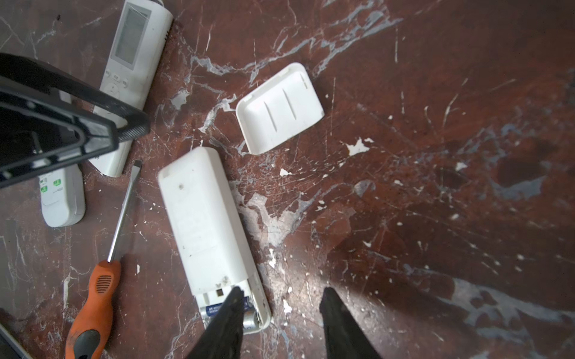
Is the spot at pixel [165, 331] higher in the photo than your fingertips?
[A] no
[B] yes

A

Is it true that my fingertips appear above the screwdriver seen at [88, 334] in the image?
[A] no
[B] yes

B

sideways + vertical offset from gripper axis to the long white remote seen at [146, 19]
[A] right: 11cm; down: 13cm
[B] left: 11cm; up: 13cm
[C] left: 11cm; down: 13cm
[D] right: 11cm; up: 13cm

B

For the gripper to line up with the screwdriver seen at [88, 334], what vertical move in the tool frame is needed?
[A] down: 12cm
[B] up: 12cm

A

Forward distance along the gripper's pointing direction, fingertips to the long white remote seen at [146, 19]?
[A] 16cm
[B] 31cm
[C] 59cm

A

